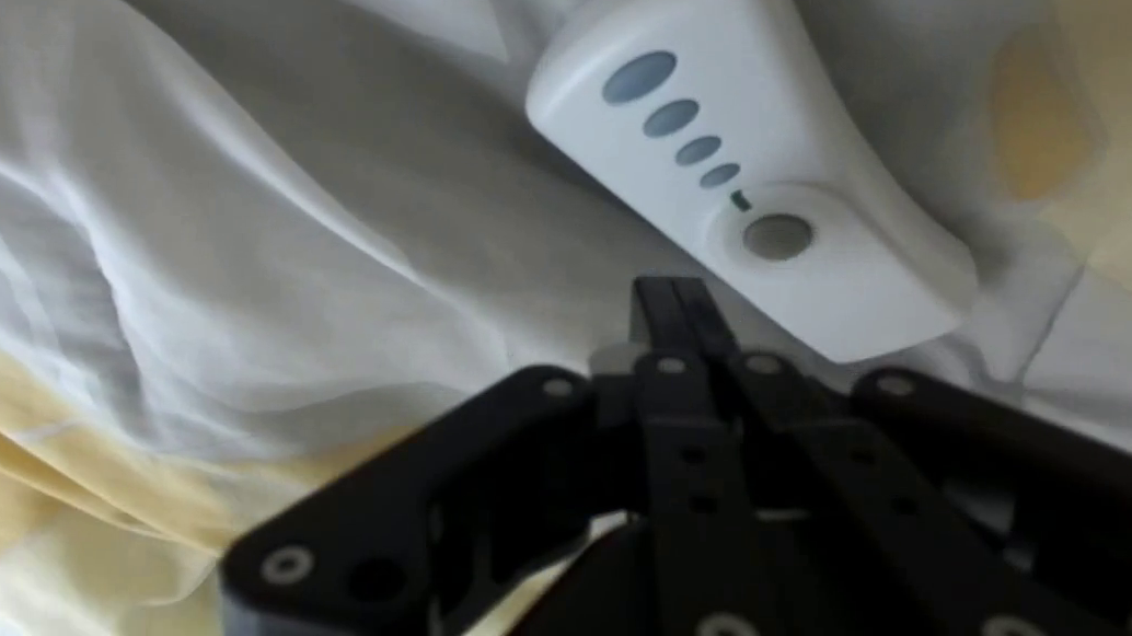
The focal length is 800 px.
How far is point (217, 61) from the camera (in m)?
0.190
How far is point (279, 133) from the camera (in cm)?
17.9
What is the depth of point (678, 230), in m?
0.193
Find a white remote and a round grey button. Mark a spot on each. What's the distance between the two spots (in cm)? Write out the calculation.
White remote: at (804, 137), depth ≈ 17.1 cm
Round grey button: at (780, 235), depth ≈ 18.7 cm
Gap across the image ≈ 2.1 cm
Depth gap = 18.7 - 17.1 = 1.6 cm
Total distance = sqrt(gap across the image^2 + depth gap^2) = sqrt(2.1^2 + 1.6^2) = 2.6 cm
